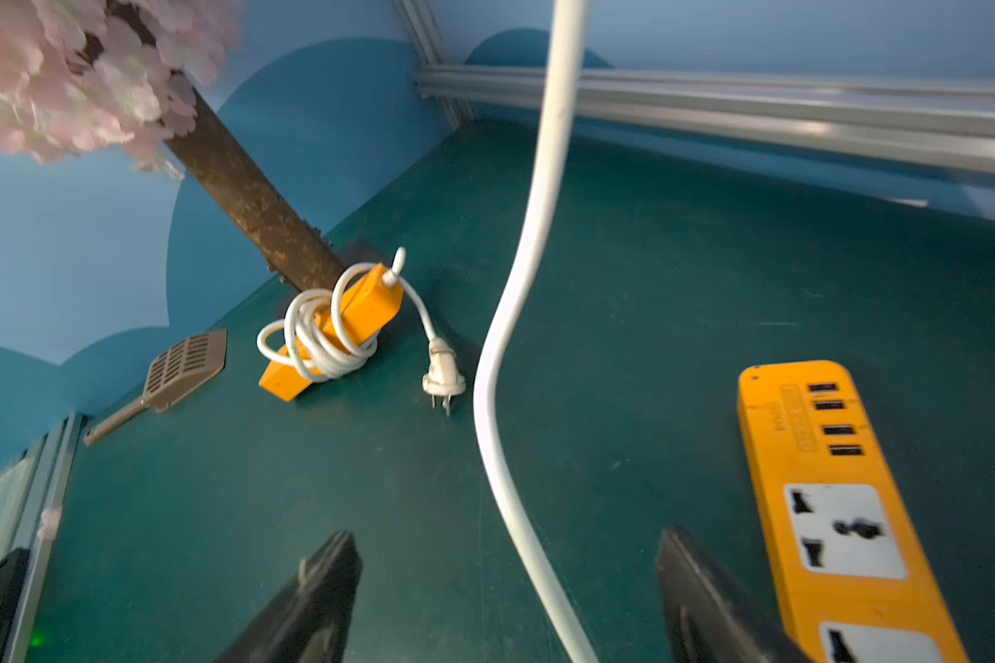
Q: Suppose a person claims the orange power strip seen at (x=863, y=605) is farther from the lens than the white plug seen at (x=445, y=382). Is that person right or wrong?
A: wrong
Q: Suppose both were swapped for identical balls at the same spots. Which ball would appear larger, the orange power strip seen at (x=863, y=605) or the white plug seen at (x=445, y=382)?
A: the orange power strip
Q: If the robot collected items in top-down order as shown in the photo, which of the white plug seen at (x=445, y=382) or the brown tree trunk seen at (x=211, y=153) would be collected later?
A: the white plug
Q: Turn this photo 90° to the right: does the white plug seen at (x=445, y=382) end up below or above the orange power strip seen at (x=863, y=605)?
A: above
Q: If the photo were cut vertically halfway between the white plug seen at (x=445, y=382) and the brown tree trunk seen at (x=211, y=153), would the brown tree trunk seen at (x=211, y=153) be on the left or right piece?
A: left
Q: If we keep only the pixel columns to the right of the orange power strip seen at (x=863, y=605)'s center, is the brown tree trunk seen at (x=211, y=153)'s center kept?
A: no
